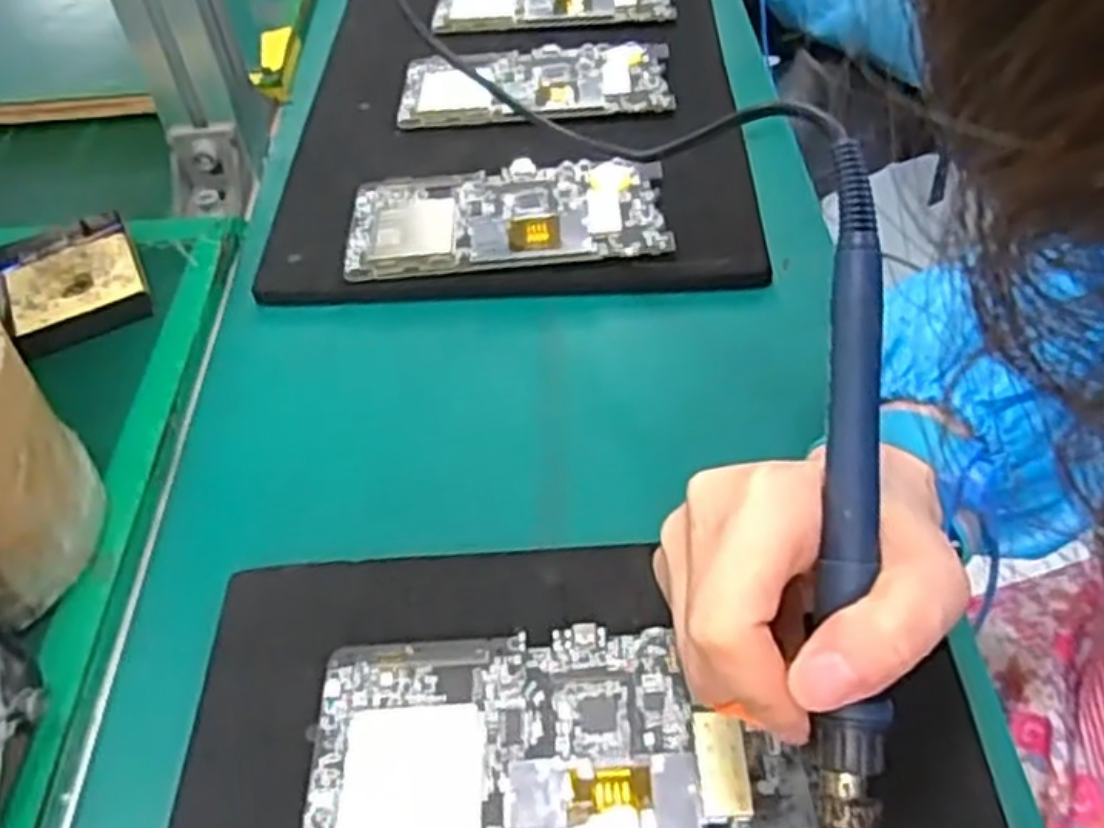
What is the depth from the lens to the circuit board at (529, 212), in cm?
47.7
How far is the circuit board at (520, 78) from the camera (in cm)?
56.3
